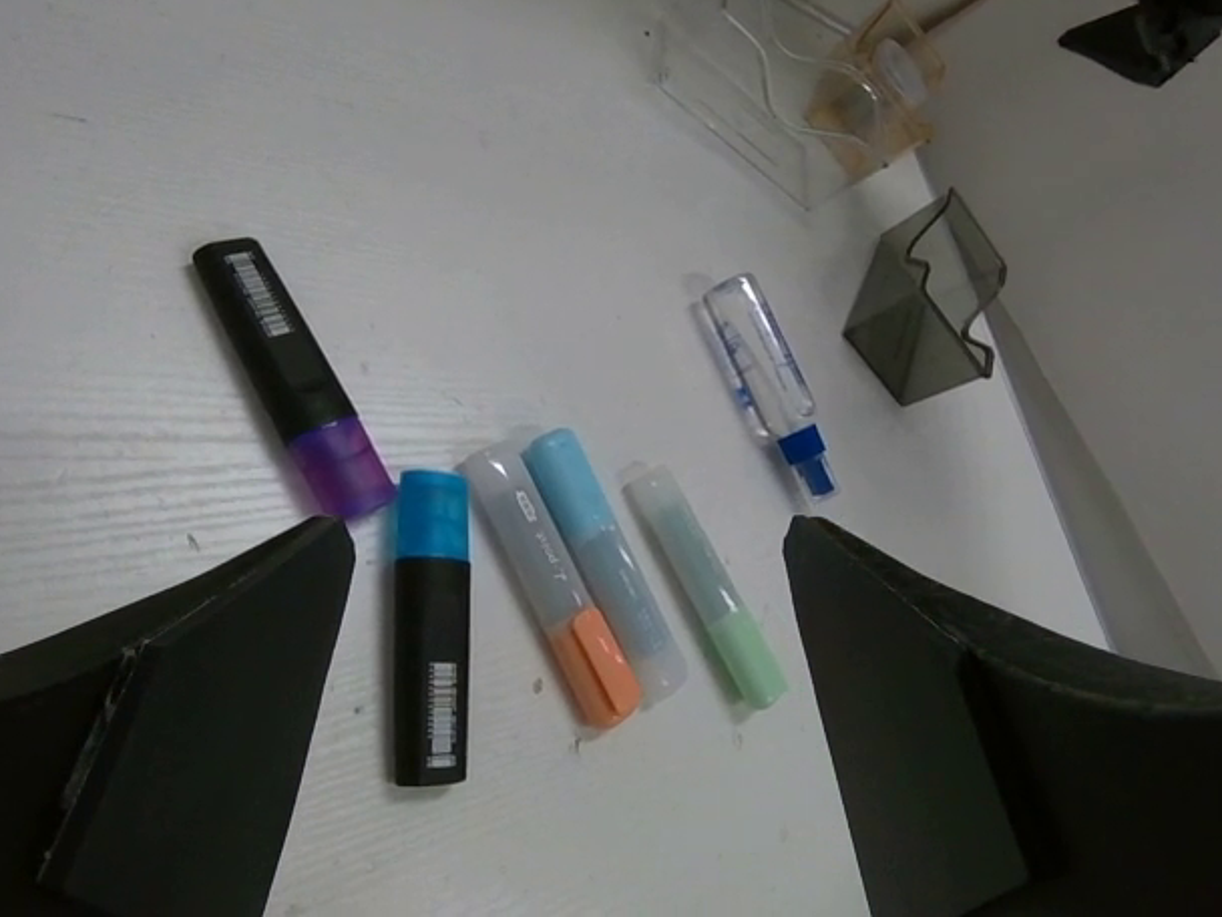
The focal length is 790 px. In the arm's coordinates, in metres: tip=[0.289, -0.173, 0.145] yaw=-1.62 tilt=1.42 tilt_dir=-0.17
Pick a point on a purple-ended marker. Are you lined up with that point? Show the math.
Purple-ended marker: pixel (302, 395)
Spot straight below the gripper: (309, 661)
Offset right in the image ≈ -0.022 m
Offset up in the image ≈ 0.081 m
Image right, in the arm's axes = (cos(yaw), sin(yaw)) = (cos(-1.62), sin(-1.62)) = (-0.049, -0.999)
Image up, in the arm's axes = (-sin(yaw), cos(yaw)) = (0.999, -0.049)
Move = offset right · image right + offset up · image up = -0.022 · (-0.049, -0.999) + 0.081 · (0.999, -0.049) = (0.082, 0.018) m
Target = tip + move = (0.289, -0.173) + (0.082, 0.018) = (0.371, -0.155) m
Distance to move = √(0.082² + 0.018²) = 0.084 m
Lined up (within 0.02 m)? 0.084 ≥ 0.02, so no
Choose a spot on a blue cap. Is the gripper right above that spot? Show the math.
Blue cap: pixel (433, 495)
Spot straight below the gripper: (309, 661)
Offset right in the image ≈ 0.028 m
Offset up in the image ≈ 0.058 m
Image right, in the arm's axes = (cos(yaw), sin(yaw)) = (cos(-1.62), sin(-1.62)) = (-0.049, -0.999)
Image up, in the arm's axes = (-sin(yaw), cos(yaw)) = (0.999, -0.049)
Move = offset right · image right + offset up · image up = 0.028 · (-0.049, -0.999) + 0.058 · (0.999, -0.049) = (0.057, -0.031) m
Target = tip + move = (0.289, -0.173) + (0.057, -0.031) = (0.346, -0.204) m
Distance to move = √(0.057² + (-0.031)²) = 0.065 m
Lined up (within 0.02 m)? 0.065 ≥ 0.02, so no
